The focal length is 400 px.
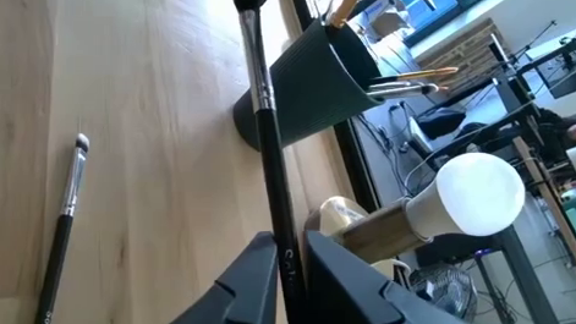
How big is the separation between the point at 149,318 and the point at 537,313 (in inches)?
113.69

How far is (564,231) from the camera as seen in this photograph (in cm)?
239.9

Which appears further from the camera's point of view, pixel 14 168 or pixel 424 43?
pixel 424 43

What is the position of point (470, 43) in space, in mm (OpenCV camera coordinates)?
(2186, -1427, 4991)

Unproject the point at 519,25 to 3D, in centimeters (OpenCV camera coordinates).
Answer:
(260.5, -154.7, 472.4)

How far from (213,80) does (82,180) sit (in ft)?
0.538

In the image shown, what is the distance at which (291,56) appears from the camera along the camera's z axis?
0.962 feet

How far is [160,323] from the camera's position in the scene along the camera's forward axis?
0.200 m

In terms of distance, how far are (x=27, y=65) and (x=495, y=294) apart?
115.41 inches

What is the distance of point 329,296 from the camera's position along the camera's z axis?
79 millimetres

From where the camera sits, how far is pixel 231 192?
0.958ft

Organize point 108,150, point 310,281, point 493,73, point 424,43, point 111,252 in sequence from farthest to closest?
point 424,43 > point 493,73 > point 108,150 > point 111,252 > point 310,281

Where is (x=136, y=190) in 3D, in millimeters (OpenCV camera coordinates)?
(-90, 17, 227)

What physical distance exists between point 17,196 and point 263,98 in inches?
5.37

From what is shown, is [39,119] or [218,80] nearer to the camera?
[39,119]

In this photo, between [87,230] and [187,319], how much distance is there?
0.160 m

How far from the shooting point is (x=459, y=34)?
497.0 cm

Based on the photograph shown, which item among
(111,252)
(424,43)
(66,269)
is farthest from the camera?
(424,43)

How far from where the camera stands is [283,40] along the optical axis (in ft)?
1.598

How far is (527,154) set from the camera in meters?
2.717

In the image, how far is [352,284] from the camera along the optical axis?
72 mm

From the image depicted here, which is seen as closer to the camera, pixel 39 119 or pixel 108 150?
pixel 39 119

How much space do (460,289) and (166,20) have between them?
147.0 cm
